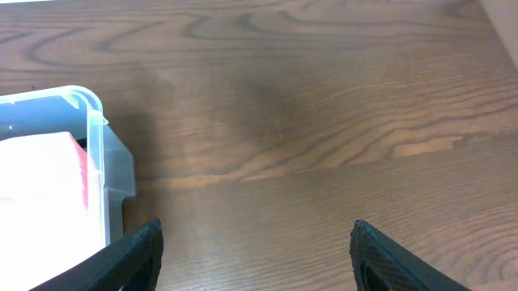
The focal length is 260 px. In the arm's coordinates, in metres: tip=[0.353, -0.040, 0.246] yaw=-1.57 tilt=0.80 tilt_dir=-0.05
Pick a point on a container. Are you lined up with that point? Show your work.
Container: pixel (60, 109)
Where the gripper would land if lowered vertically: (247, 243)
Error right in the picture: about -0.193 m
Error up in the picture: about 0.123 m
Picture right, in the arm's axes = (cos(yaw), sin(yaw)) = (cos(-1.57), sin(-1.57)) = (0.001, -1.000)
Picture up, in the arm's axes = (-sin(yaw), cos(yaw)) = (1.000, 0.001)
Move = error right * picture right + error up * picture up = -0.193 * (0.001, -1.000) + 0.123 * (1.000, 0.001) = (0.123, 0.193) m
Goal = tip + move = (0.353, -0.040) + (0.123, 0.193) = (0.476, 0.153) m
Distance to move = sqrt(0.123^2 + 0.193^2) = 0.229 m
Lined up (within 0.02 m)? 0.229 >= 0.02, so no
